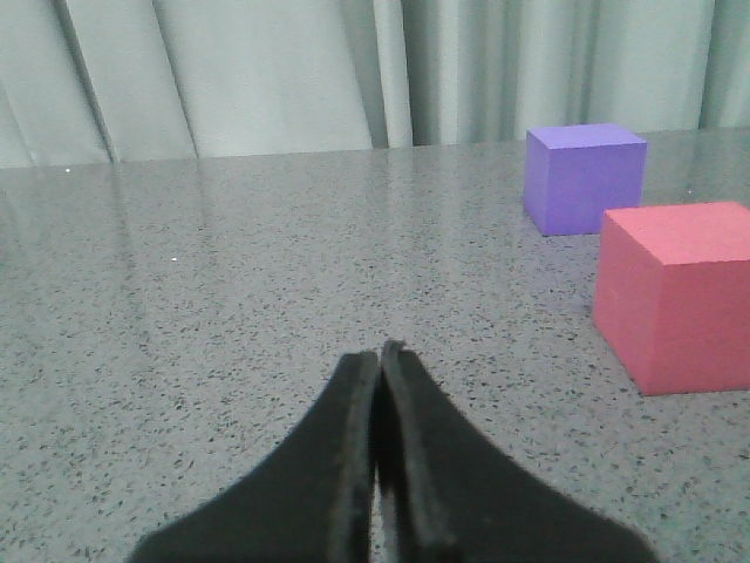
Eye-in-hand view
Input: Across, is the purple cube at (584, 169) bigger than 4.8 centimetres?
Output: Yes.
Input: hey which is further back, the pinkish-red cube at (673, 282) or the purple cube at (584, 169)
Output: The purple cube.
Input: How far is the pinkish-red cube at (673, 282) from the purple cube at (584, 169) (cm)? Roughly is fine. Spell it out.
Output: Seventeen centimetres.
